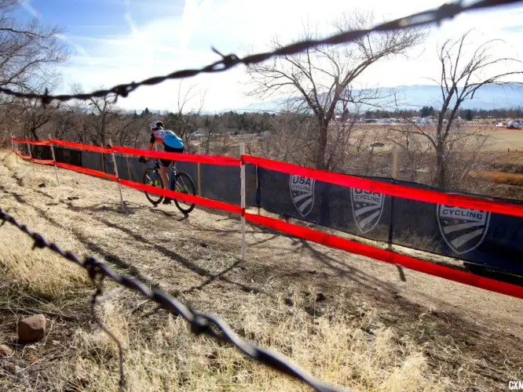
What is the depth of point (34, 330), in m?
2.842
